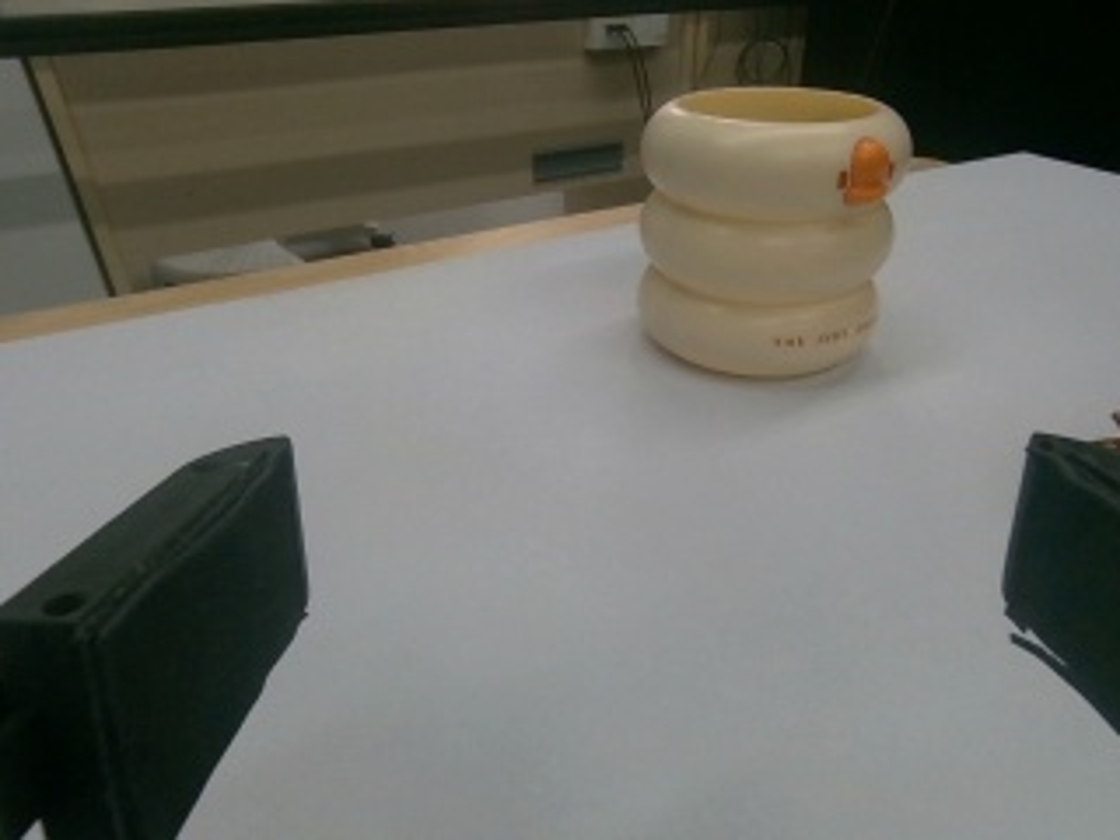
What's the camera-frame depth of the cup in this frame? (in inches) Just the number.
10.9
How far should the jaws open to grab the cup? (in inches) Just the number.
3.8
